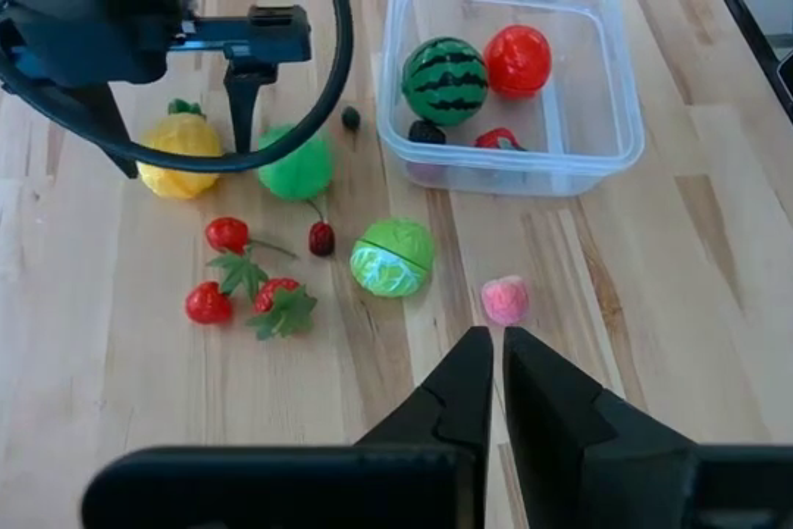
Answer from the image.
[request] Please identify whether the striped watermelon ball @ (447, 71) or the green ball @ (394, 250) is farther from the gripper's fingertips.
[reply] striped watermelon ball
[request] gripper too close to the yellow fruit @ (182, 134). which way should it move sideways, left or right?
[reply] right
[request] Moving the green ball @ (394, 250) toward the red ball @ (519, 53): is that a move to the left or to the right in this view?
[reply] right
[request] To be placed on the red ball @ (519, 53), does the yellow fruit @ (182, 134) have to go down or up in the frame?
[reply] up
